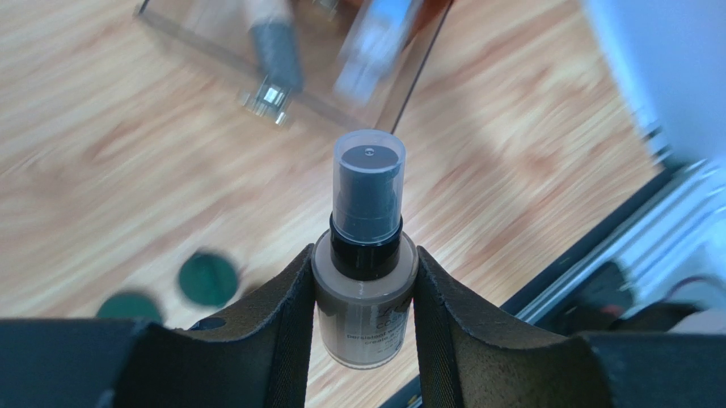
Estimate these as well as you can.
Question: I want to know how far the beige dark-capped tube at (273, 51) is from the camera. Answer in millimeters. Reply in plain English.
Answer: It's roughly 268 mm from the lens.

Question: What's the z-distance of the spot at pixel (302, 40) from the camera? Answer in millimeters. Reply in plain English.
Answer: 357 mm.

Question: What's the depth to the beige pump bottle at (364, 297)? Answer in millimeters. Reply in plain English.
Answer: That's 113 mm.

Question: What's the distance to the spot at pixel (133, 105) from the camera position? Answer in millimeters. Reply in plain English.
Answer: It's 319 mm away.

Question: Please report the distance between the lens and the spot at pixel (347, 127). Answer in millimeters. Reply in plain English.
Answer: The spot at pixel (347, 127) sits about 373 mm away.

